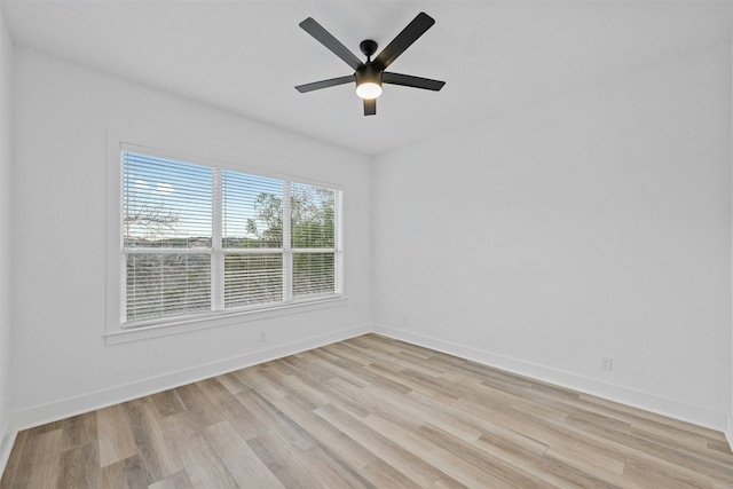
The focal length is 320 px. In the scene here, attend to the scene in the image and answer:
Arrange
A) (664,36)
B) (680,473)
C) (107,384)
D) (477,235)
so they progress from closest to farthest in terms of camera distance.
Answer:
(680,473)
(664,36)
(107,384)
(477,235)

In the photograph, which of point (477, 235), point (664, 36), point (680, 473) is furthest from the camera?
point (477, 235)

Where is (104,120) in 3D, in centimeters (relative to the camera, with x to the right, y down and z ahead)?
(-220, -104, 273)

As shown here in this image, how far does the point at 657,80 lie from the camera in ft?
8.61

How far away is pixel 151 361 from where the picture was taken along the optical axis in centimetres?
296

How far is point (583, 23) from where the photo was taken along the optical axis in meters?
2.16

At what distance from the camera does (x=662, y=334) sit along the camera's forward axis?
261 centimetres

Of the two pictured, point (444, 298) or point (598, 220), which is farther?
point (444, 298)

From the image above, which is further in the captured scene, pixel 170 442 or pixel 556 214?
pixel 556 214

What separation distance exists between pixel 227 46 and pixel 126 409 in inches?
117

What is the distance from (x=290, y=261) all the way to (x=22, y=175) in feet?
7.94

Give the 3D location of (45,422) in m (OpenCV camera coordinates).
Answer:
(-2.40, 1.33, 2.43)

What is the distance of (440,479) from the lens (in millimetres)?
1866

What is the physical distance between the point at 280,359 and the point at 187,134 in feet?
8.57

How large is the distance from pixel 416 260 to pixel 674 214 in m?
2.63

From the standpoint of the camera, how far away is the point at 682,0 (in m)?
1.96

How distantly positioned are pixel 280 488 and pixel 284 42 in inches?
113

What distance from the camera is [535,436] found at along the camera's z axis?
228cm

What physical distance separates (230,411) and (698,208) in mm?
3963

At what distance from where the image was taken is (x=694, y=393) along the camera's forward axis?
247 centimetres

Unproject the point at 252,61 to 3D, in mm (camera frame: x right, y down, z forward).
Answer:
(-901, -1449, 2568)

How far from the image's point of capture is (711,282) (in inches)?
95.1

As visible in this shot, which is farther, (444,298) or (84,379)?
(444,298)
